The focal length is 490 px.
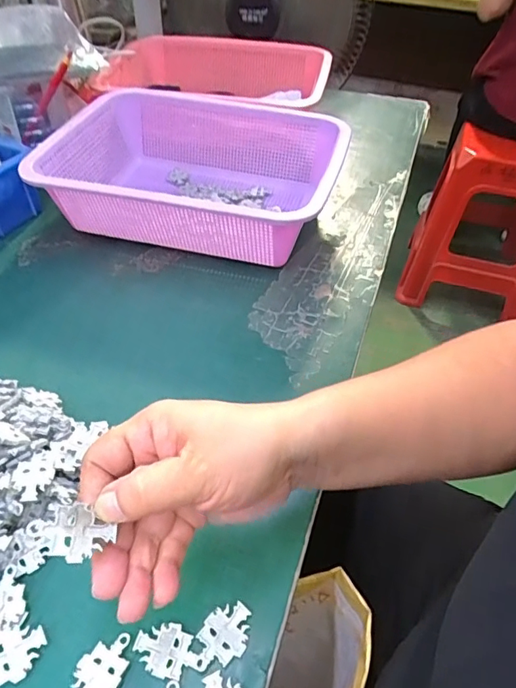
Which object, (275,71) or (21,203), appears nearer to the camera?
(21,203)

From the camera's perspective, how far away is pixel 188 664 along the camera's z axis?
10.28 inches

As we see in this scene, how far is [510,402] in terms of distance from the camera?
0.295 metres

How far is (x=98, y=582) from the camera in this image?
8.99 inches

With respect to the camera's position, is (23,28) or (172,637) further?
(23,28)

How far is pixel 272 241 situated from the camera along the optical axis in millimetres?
451

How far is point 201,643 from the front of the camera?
0.267 meters

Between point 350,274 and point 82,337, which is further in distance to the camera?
point 350,274

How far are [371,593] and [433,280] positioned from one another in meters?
1.215

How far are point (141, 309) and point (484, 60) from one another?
5.287ft

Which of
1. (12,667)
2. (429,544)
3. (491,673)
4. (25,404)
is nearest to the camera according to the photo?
(491,673)

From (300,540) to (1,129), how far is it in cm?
55.6

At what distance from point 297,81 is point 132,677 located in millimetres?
751

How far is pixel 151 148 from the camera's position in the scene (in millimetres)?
602

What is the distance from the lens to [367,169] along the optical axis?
0.639 meters

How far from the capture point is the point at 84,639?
270 mm

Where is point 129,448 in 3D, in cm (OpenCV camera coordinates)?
(-6.3, 5.1, 24.1)

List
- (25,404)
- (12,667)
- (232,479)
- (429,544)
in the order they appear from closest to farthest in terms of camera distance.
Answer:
(232,479) → (12,667) → (25,404) → (429,544)

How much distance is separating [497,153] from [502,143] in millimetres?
52

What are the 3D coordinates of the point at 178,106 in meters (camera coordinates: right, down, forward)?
(-0.092, -0.276, 0.569)

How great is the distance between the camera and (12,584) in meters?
0.283

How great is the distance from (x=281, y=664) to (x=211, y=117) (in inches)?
24.39

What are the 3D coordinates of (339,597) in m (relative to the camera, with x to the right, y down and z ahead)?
(0.073, 0.226, 0.438)
